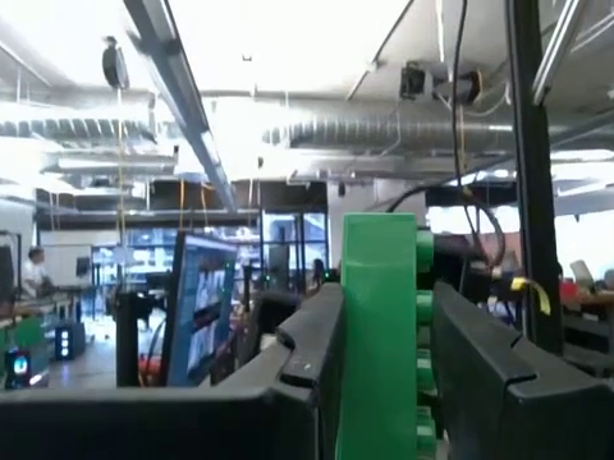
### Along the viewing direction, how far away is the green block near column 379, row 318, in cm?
It's about 10 cm away.

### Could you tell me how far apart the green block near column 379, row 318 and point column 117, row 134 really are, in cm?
My estimate is 445 cm.

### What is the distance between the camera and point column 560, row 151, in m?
Maybe 4.02 m.

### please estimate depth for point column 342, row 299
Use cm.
Depth: 9 cm.

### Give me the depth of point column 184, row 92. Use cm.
It's roughly 242 cm from the lens.

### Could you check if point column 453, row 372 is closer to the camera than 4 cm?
No.

